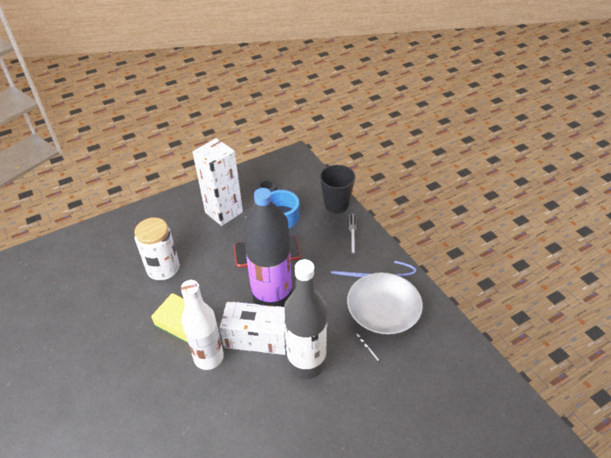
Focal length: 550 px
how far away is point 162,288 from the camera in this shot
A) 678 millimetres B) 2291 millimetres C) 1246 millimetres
C
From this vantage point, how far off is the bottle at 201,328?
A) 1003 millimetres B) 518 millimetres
A
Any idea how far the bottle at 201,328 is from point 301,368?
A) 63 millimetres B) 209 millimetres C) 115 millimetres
B
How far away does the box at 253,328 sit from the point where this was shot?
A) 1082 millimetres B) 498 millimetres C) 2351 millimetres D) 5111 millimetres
A
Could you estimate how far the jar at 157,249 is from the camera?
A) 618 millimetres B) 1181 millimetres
B
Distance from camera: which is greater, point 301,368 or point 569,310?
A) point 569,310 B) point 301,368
A
